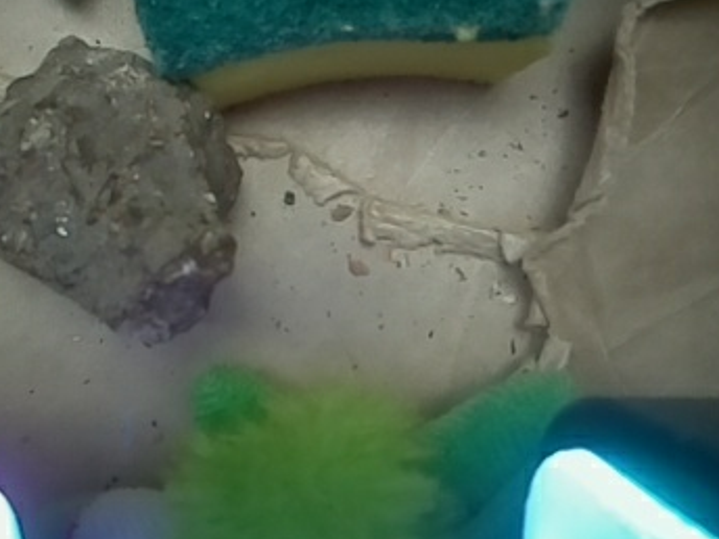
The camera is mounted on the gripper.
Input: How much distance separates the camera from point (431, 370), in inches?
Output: 4.3
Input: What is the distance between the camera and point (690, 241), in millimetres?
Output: 114
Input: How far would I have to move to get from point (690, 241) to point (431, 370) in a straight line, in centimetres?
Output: 4.5
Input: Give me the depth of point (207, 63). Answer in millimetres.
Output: 80
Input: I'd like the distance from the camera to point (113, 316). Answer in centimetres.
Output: 7.6
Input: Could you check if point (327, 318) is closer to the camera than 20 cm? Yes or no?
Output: yes
